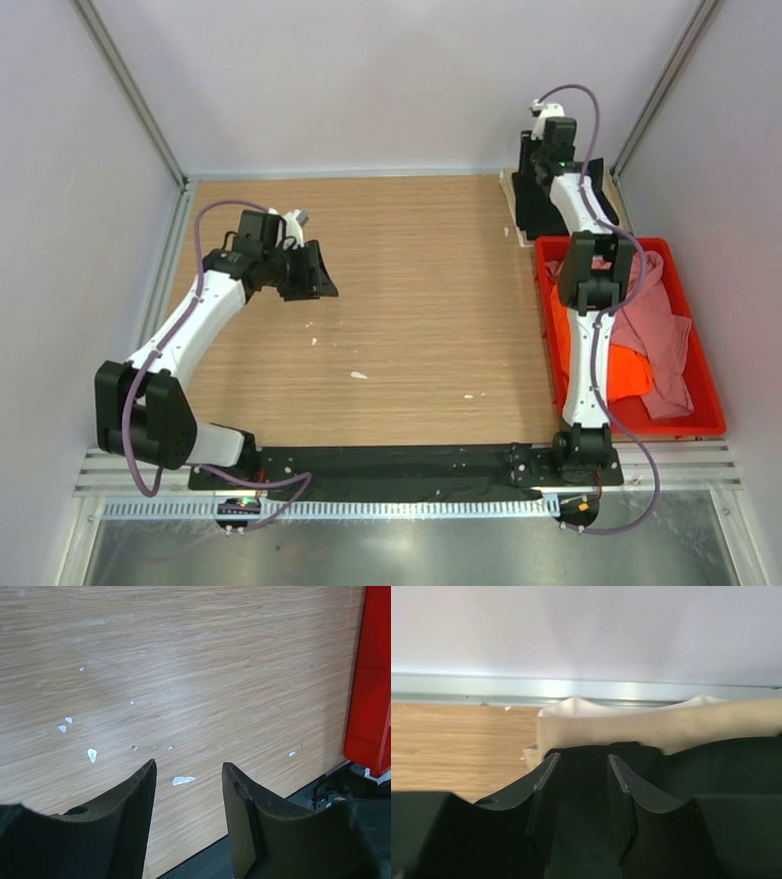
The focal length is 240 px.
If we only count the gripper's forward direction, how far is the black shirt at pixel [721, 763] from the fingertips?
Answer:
0.6 inches.
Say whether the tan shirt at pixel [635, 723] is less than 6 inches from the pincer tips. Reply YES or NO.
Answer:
YES.
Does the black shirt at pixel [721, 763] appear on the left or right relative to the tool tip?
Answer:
Right.
